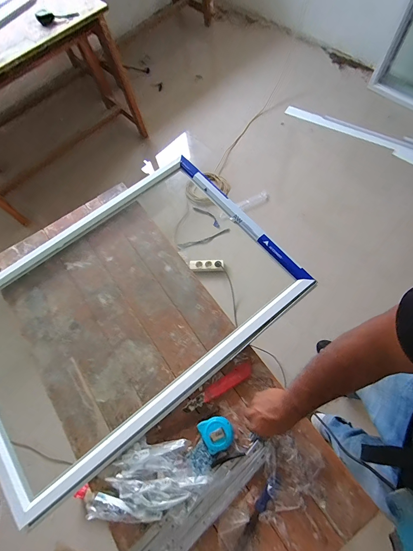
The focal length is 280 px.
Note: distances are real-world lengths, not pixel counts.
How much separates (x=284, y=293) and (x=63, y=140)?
206.6 cm

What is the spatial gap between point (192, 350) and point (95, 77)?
1965 mm

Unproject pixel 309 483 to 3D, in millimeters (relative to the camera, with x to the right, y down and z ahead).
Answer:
(207, 418, 527)

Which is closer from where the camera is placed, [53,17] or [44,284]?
[44,284]

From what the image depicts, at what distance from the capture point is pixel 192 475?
56.2 centimetres

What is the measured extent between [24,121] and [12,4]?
627 mm

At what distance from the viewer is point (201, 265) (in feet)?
4.871

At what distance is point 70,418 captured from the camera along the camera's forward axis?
0.661 meters

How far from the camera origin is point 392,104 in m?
1.732

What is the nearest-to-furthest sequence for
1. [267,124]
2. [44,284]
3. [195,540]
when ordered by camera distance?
[195,540] < [44,284] < [267,124]

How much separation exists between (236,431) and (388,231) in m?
1.550

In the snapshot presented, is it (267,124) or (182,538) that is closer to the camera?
(182,538)

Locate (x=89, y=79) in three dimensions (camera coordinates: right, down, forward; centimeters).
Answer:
(-75.1, -126.9, 193.5)

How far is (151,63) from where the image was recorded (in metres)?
2.098

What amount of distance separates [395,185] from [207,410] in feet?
5.542

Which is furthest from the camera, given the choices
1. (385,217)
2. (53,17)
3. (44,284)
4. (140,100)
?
(140,100)

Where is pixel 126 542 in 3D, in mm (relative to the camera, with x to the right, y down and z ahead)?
(-161, 548, 557)

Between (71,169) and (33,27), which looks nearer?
(33,27)

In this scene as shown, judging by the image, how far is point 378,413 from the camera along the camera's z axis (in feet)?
2.003

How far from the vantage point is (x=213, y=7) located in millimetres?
2133

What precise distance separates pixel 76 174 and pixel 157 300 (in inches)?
75.14

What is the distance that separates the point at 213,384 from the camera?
0.644m

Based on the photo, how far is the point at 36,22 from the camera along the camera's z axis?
4.324 ft
